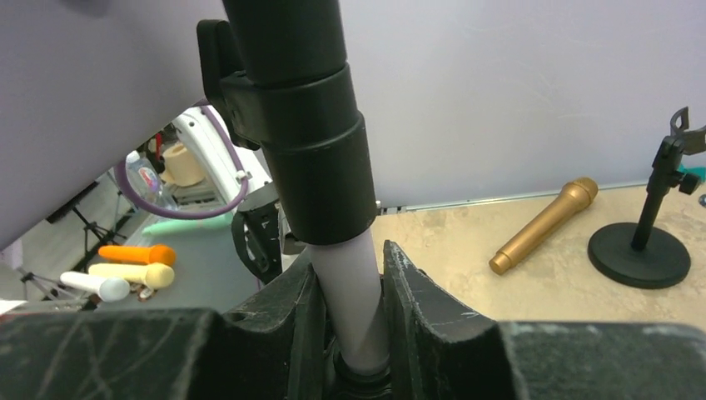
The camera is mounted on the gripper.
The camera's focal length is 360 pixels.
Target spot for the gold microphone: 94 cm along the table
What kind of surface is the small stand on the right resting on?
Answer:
It is resting on a light wood-toned tabletop.
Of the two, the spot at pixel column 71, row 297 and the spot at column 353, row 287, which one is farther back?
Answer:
Of the two, the spot at pixel column 71, row 297 and the spot at column 353, row 287, the farther is the spot at pixel column 71, row 297.
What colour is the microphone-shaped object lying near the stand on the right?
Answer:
It is gold.
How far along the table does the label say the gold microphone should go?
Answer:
The label says it should go 94 cm along the table.
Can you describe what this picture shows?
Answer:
A dark gripper holds a black and pale grey cylindrical object in front of a light wood-toned table with a gold microphone-shaped object and a black round-based stand, while more microphone-shaped objects in orange, yellow and white lie on a grey surface to the left.
